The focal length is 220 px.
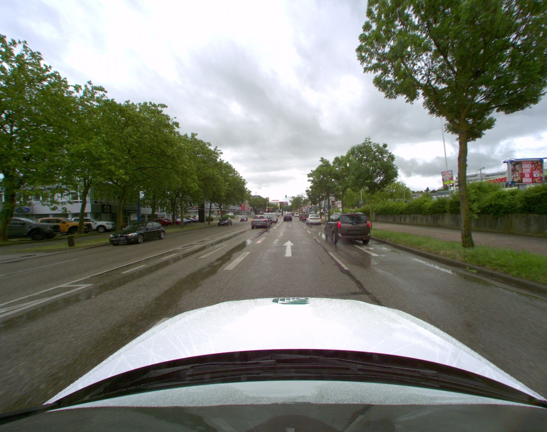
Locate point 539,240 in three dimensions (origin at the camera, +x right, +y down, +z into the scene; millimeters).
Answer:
(10406, 958, 8094)

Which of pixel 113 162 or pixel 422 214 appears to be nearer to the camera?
pixel 113 162

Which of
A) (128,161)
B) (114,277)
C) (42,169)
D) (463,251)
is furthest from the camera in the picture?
(128,161)

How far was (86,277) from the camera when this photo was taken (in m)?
6.13

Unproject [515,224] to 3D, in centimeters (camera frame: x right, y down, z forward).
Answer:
(1234, 45, 1064)

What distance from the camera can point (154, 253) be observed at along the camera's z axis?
9915 mm

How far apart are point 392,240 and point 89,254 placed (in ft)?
48.1

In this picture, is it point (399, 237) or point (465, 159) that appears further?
point (399, 237)

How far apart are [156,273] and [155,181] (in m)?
20.0

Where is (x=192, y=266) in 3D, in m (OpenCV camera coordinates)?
(-2.42, 1.51, 6.98)

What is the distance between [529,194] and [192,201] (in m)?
39.4

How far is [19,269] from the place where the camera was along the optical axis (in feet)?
27.6

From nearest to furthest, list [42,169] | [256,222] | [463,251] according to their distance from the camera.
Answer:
[463,251], [42,169], [256,222]

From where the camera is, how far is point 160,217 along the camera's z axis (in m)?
52.2

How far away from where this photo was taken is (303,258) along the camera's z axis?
7.74m

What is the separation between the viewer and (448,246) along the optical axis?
7.32 metres

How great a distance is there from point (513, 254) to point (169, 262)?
10.0 m

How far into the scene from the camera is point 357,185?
16.2m

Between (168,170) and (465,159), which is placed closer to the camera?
(465,159)

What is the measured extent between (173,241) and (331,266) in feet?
39.5

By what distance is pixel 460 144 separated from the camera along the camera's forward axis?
22.0 ft

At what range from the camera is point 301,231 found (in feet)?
64.9

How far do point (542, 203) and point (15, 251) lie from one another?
26.8 m
